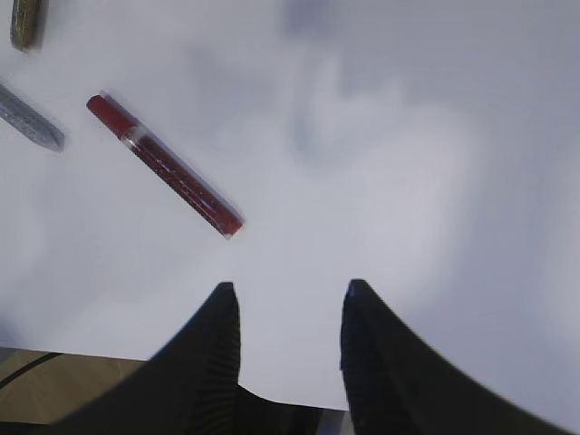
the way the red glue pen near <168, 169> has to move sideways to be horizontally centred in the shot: right.
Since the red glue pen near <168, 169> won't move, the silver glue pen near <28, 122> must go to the right in the image to meet it.
